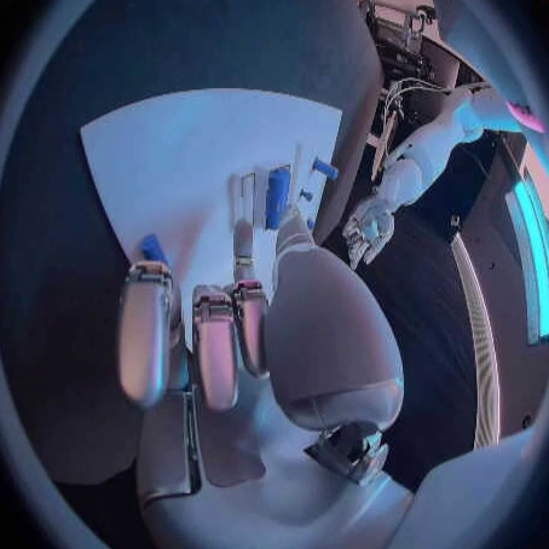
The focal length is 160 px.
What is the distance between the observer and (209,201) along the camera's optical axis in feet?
0.443

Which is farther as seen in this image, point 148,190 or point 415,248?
point 415,248

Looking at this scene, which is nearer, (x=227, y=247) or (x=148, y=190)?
(x=148, y=190)

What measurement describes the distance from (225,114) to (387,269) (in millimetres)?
1439

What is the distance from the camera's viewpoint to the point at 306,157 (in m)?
0.231

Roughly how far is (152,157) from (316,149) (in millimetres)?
249

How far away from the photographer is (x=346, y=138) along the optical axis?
0.343m

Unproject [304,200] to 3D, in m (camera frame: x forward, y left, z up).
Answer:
(0.295, -0.057, 0.113)

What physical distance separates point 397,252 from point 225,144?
168.4 centimetres

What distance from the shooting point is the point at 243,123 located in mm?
121

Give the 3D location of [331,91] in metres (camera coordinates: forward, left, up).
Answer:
(0.201, -0.099, 0.253)

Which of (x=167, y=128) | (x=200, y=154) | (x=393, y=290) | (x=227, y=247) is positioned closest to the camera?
(x=167, y=128)

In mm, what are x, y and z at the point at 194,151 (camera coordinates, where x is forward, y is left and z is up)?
(101, 61, 74)

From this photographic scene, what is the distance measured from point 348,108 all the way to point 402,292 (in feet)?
3.998

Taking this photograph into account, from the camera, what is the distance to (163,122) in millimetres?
73

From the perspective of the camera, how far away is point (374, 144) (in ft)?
3.704

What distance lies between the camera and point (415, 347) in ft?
2.735

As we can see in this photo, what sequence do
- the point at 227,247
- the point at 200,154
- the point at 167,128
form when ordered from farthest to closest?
1. the point at 227,247
2. the point at 200,154
3. the point at 167,128

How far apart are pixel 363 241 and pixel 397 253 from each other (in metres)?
1.337

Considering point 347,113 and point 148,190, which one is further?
point 347,113

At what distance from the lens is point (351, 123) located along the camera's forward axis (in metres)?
0.322

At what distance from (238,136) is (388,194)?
341mm

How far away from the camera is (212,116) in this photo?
0.317 feet
